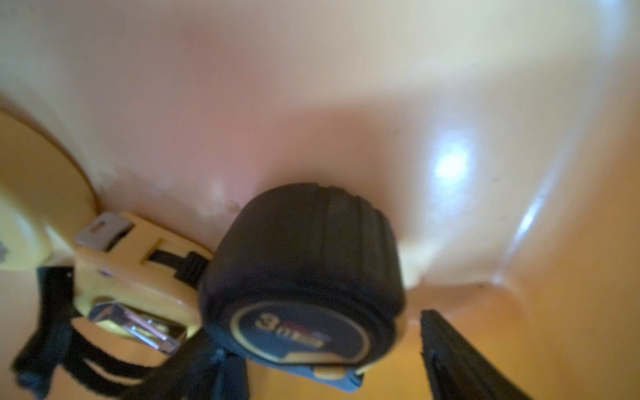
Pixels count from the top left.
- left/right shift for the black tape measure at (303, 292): left 0.2 inches
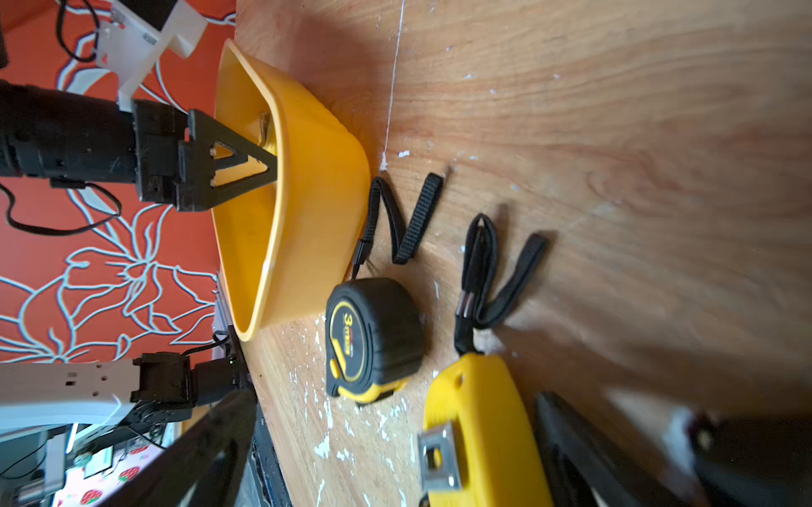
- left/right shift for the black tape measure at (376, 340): left 0.4 inches
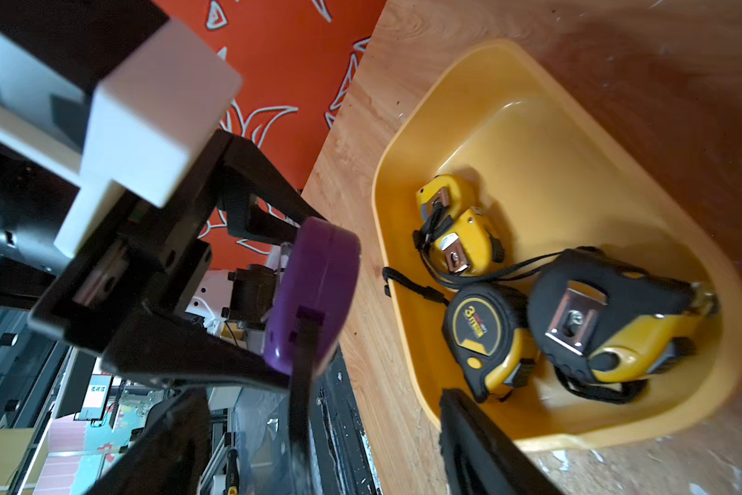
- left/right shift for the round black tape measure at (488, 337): right 4.1 inches
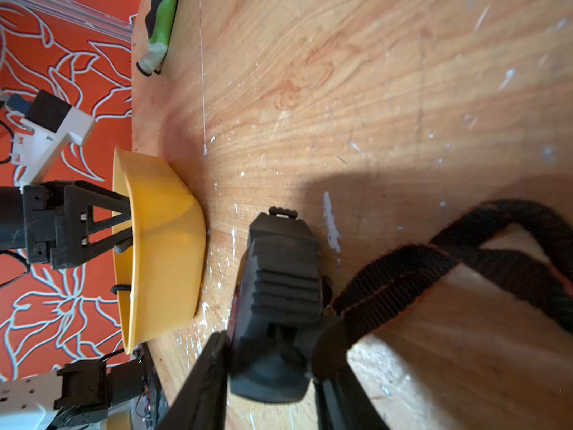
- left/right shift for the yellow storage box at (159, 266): left 4.0 inches
